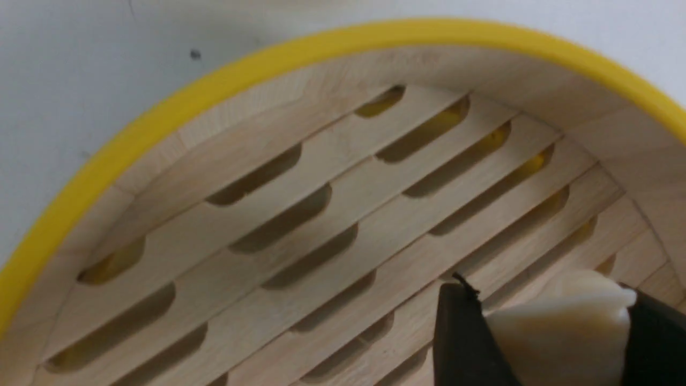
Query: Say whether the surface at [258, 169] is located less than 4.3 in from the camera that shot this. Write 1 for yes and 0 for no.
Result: 0
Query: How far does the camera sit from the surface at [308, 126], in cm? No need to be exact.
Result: Close to 14 cm.
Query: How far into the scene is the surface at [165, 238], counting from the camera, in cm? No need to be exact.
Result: Maybe 13 cm.
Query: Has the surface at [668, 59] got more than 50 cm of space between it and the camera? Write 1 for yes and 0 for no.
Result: 0
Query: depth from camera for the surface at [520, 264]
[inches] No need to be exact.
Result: About 6 in.
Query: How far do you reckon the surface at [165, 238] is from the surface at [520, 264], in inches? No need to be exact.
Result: Around 4 in.
